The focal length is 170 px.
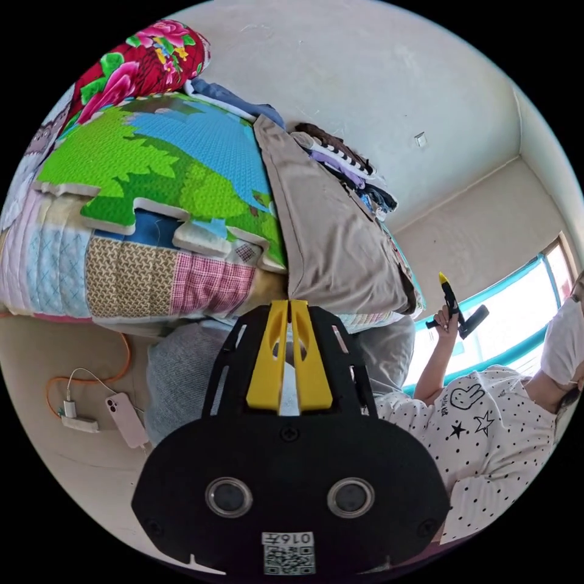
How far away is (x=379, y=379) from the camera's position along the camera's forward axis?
0.56 m

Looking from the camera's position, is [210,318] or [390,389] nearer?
[210,318]

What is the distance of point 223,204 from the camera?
15.4cm

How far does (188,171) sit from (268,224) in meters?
0.11

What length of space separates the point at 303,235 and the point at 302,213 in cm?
5.3

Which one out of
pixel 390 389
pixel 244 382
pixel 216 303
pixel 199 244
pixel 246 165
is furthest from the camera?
pixel 390 389

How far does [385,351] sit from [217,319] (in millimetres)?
677

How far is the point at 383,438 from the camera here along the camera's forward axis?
41 mm

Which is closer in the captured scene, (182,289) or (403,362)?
(182,289)

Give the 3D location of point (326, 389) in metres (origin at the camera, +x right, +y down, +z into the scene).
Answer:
(0.014, 0.038, 0.064)

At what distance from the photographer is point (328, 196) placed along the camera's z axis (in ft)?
1.36

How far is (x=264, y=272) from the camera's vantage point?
18.8 centimetres

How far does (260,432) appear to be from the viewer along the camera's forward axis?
4.5 centimetres

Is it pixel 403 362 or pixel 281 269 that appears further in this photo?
pixel 403 362

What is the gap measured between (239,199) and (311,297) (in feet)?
0.50

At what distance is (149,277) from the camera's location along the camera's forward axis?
4.53 inches

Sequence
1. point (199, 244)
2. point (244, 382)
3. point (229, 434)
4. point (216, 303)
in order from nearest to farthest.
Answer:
point (229, 434) → point (244, 382) → point (199, 244) → point (216, 303)

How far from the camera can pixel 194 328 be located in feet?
0.56

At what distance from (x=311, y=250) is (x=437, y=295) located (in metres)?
2.11

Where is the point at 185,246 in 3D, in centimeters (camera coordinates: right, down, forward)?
(-9.0, -4.2, 12.2)

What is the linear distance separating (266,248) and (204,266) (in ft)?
0.23

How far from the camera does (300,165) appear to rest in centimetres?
39.3

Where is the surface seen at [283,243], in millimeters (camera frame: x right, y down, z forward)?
(-12, -65, 199)
